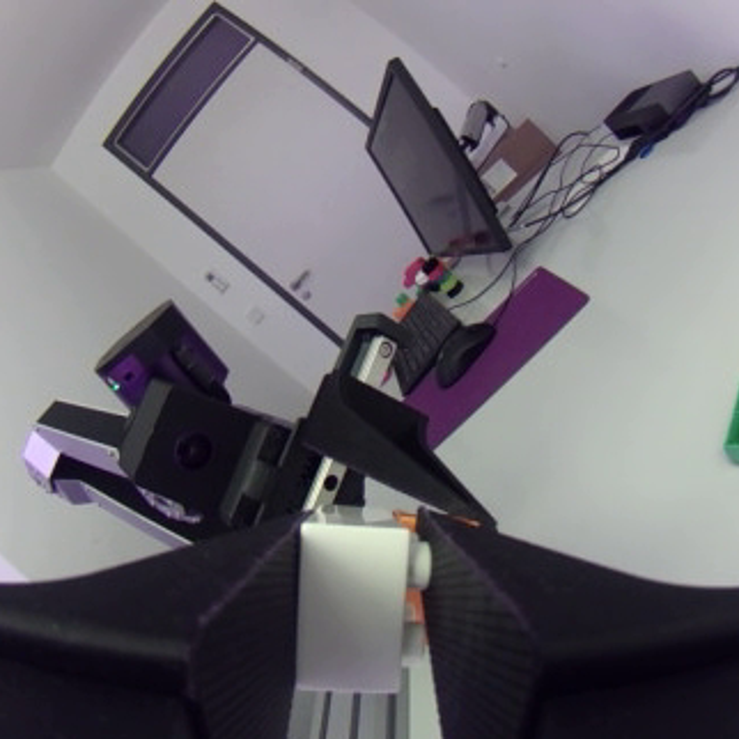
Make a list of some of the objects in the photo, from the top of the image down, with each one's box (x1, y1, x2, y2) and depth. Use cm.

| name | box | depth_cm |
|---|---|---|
| white door | [154, 44, 425, 335] | 250.1 |
| black computer monitor | [367, 60, 512, 257] | 96.3 |
| black box | [604, 71, 700, 140] | 74.7 |
| brown cardboard box | [480, 119, 555, 202] | 193.3 |
| purple desk mat | [404, 269, 590, 448] | 70.4 |
| black keyboard | [392, 296, 461, 395] | 106.0 |
| black computer mouse | [436, 324, 496, 388] | 78.1 |

